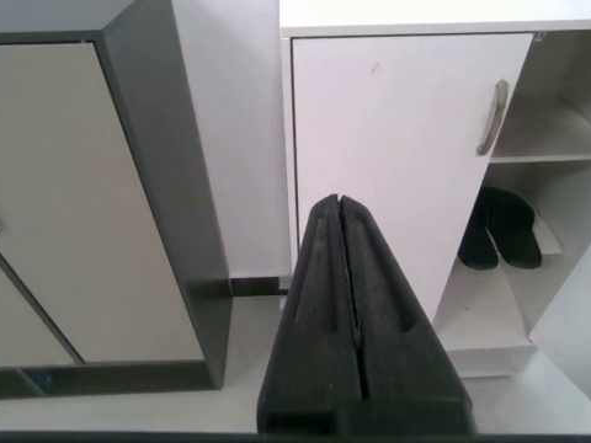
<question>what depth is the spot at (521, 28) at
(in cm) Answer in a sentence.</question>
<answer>The range from the camera to the spot at (521, 28) is 39 centimeters.</answer>
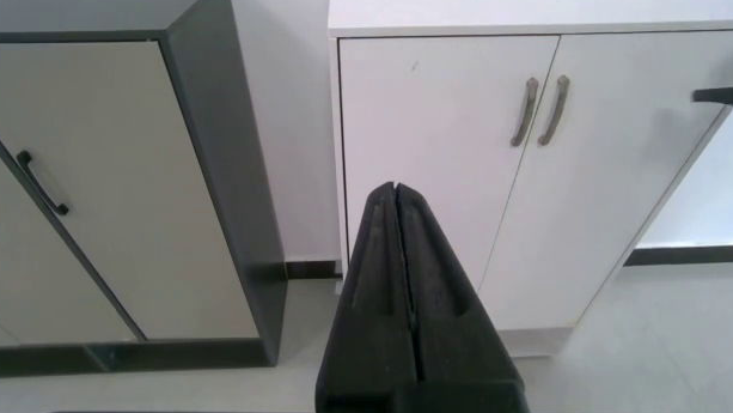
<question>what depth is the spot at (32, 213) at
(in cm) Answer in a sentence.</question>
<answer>The range from the camera to the spot at (32, 213) is 56 centimeters.</answer>
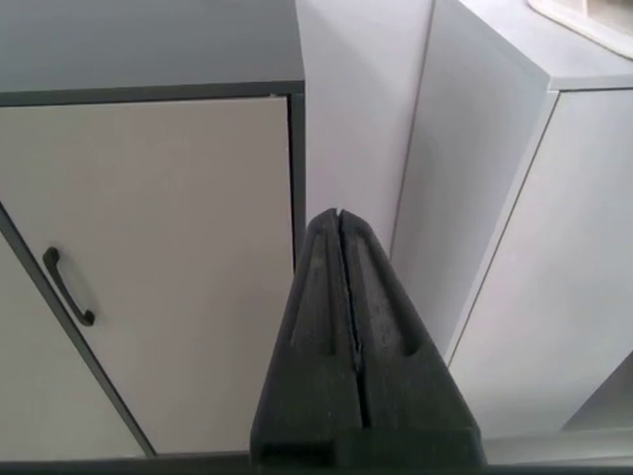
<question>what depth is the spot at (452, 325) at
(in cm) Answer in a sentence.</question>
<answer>The range from the camera to the spot at (452, 325) is 50 centimeters.</answer>
